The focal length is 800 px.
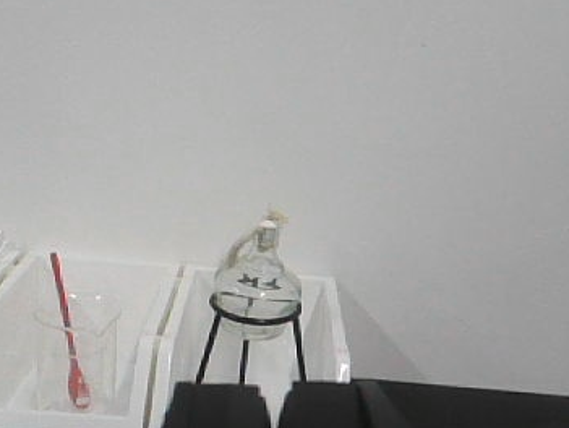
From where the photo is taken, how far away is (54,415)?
1.995 feet

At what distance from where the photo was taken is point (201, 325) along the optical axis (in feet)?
2.562

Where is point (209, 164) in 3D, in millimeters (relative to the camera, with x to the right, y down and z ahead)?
(-74, -49, 788)

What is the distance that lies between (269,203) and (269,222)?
13.5 centimetres

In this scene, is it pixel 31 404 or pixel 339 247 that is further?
pixel 339 247

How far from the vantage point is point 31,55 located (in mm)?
755

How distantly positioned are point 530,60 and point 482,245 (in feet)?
0.615

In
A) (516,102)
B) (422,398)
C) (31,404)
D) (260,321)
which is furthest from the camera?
(422,398)

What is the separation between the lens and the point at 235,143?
782 mm

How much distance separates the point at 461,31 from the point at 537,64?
0.262 ft

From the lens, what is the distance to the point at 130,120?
0.774 m

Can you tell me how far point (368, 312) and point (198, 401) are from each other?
29.15 inches

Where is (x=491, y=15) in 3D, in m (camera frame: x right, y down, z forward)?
(0.192, -0.185, 0.752)

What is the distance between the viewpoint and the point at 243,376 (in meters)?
0.762

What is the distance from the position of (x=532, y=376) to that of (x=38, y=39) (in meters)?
0.610

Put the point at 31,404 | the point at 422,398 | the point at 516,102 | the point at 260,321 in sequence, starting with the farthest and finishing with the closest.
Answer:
the point at 422,398, the point at 516,102, the point at 31,404, the point at 260,321

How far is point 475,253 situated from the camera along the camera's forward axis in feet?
2.687

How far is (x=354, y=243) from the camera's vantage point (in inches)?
32.07

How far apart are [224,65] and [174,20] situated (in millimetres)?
62

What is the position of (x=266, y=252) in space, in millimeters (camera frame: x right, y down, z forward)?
(-15, 32, 672)

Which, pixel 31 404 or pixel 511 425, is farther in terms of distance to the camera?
pixel 511 425

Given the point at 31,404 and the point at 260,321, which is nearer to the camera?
the point at 260,321

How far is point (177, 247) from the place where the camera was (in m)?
0.813
